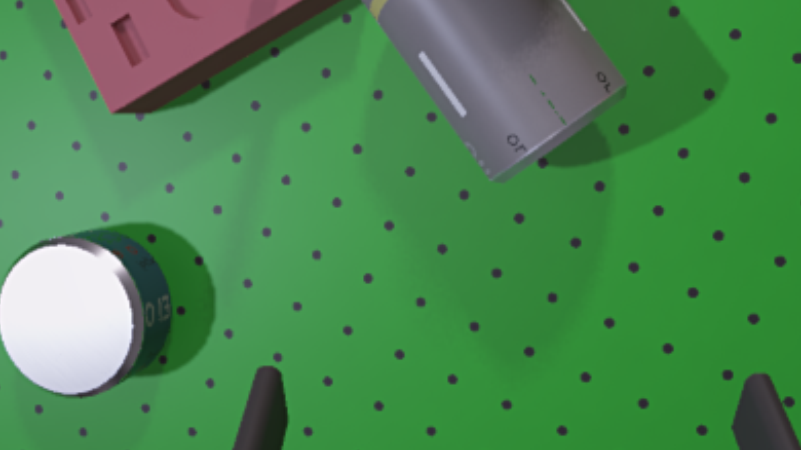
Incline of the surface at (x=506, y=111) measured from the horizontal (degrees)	16°
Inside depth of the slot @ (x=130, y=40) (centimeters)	0.5 cm
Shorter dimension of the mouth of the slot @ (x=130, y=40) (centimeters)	1.1 cm
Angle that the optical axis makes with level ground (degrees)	73°
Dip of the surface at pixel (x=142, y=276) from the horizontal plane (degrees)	89°
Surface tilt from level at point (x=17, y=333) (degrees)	1°
